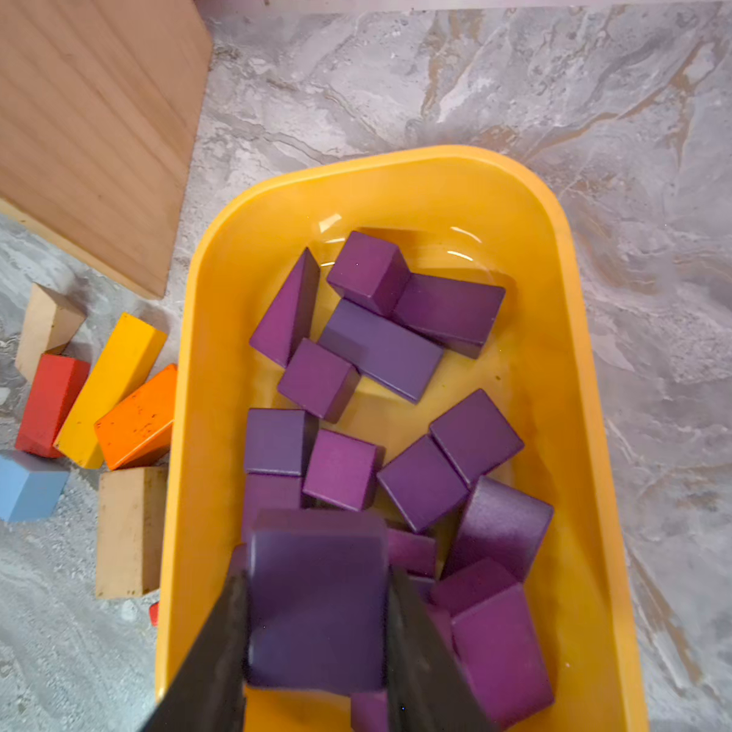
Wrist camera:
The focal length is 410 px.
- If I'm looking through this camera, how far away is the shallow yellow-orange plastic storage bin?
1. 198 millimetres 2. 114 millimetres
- 1
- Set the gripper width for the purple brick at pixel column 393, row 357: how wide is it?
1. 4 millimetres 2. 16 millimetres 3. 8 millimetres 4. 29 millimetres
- 4
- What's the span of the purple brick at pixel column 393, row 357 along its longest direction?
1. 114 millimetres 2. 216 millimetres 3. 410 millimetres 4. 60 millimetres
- 4
